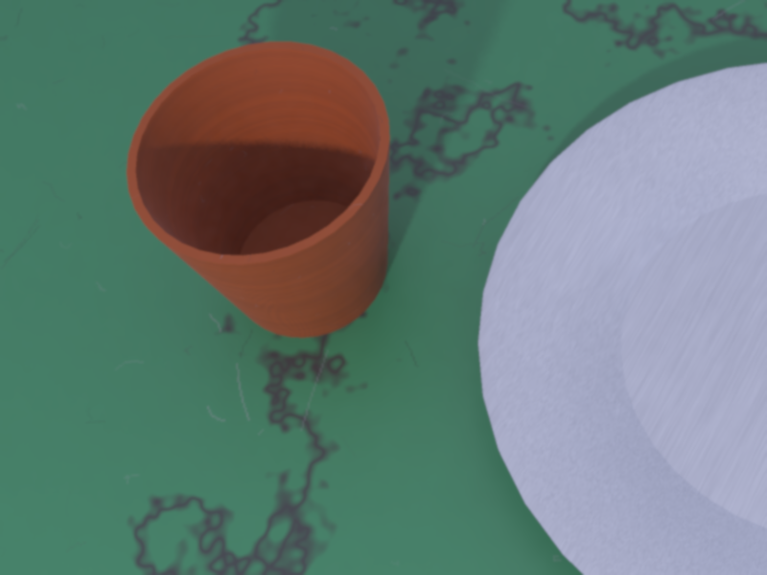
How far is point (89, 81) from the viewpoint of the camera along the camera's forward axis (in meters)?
0.470

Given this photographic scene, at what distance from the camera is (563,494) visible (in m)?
0.337

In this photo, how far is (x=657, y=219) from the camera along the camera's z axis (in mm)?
387

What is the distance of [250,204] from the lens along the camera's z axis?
409mm

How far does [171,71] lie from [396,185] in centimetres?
11.8

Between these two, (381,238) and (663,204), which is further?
(663,204)

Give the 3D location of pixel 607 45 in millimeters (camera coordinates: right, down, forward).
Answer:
(89, -96, 436)

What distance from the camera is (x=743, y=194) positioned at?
1.276 ft

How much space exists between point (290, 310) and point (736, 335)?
0.489 feet

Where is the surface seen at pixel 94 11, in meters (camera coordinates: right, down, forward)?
(-0.130, -0.124, 0.490)

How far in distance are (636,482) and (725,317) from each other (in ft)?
0.222

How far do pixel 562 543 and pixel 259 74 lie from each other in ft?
0.595

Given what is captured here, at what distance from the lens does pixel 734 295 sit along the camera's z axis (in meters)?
0.372

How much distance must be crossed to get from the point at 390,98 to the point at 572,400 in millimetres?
153

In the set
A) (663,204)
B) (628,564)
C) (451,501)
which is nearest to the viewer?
(628,564)

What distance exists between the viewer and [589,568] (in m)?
0.323

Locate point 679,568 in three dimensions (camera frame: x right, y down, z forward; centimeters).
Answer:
(8.8, 8.3, 32.4)

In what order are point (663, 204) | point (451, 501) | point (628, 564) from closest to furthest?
point (628, 564) < point (451, 501) < point (663, 204)

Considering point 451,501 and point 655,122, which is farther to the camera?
point 655,122

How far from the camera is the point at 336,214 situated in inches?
16.27

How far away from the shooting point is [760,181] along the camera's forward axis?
1.276 ft

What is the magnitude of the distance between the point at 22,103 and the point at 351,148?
17.2 cm
